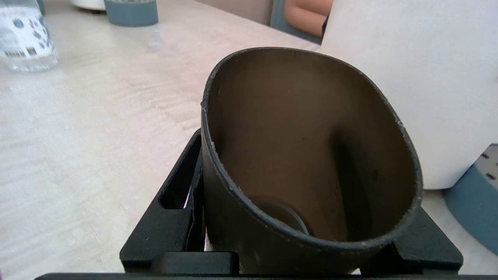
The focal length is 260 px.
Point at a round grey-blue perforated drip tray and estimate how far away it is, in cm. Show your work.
Pixel: (130, 13)
Edge pixels: (107, 13), (157, 13)
Size in the image = 157 − 107 = 50 px
Physical size ≈ 13.2 cm
Depth = focal length × physical size / size in the image = 260 × 13.2 / 50 = 68.6 cm
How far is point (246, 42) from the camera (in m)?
0.686
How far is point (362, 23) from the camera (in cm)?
22.6
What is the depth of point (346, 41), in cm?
24.3
